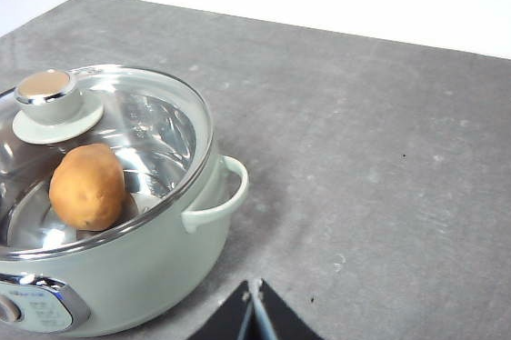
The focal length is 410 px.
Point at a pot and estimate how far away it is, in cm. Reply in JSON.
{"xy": [35, 274], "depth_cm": 27.8}
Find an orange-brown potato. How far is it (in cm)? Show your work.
Position in the image: (87, 185)
Opposite edges: (81, 146), (92, 230)
Span in the image = sqrt((92 - 81)**2 + (230 - 146)**2) = 85 px
Physical span ~ 8.1 cm
Depth = focal length * physical span / span in the image = 410 * 8.1 / 85 = 39.1 cm
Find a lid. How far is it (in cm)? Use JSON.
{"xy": [154, 122], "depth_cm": 41.5}
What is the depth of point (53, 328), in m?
0.314
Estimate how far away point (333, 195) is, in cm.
47.4
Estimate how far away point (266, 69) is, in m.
0.666
